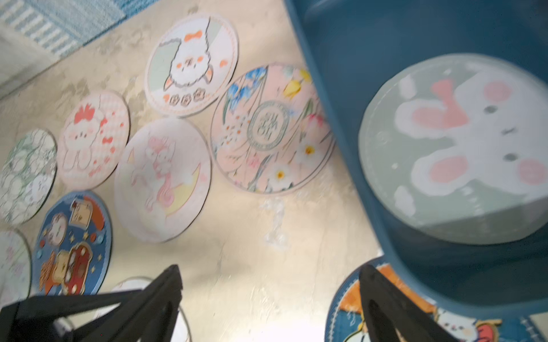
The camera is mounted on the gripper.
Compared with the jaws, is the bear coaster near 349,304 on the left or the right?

Right, as far as I can tell.

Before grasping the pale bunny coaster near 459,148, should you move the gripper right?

yep

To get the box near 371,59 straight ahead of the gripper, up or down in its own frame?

For pointing at the box near 371,59, the required vertical shift in the gripper frame is up.

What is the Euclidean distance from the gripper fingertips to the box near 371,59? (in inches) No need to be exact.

Around 10 in to the box near 371,59.

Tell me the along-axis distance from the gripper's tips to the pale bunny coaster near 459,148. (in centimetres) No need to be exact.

Around 12 cm forward.

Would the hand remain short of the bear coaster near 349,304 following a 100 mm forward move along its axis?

nope

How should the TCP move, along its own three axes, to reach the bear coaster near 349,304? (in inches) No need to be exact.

Move 3 in right, 5 in down and 2 in forward.

